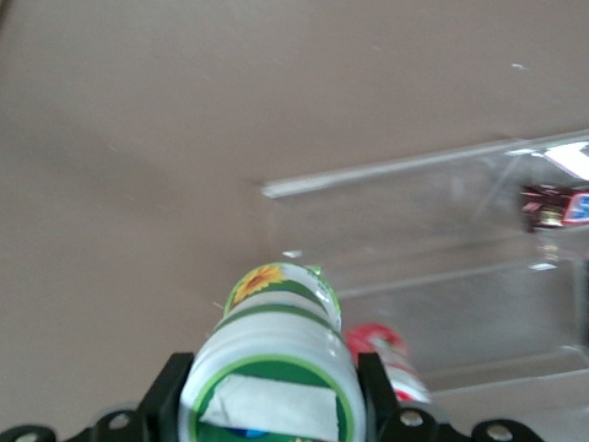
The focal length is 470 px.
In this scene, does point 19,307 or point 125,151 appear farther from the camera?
point 19,307

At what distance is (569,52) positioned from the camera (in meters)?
0.39

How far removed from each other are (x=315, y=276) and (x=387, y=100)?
251 mm

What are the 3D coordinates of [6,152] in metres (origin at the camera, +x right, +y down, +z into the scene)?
(-0.263, -0.063, 0.435)

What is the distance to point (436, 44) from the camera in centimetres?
39.8

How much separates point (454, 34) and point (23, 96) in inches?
15.09

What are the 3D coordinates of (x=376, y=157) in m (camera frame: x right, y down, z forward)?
(0.073, -0.057, 0.421)

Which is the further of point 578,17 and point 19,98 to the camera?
point 19,98

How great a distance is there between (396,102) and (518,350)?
265 millimetres

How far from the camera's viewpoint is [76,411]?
489 mm

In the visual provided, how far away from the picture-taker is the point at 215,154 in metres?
0.43

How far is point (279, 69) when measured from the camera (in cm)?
40.9

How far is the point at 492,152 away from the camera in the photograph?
0.41m

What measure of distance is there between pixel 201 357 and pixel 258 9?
1.127 ft

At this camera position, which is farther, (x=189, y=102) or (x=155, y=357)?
(x=155, y=357)

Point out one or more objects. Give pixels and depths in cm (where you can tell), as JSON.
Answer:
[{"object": "gum", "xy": [274, 397], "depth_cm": 13.0}, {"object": "red-labelled bottle", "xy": [388, 360]}]

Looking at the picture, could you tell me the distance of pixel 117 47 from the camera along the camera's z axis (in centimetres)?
41.0

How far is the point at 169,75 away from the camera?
41.4cm
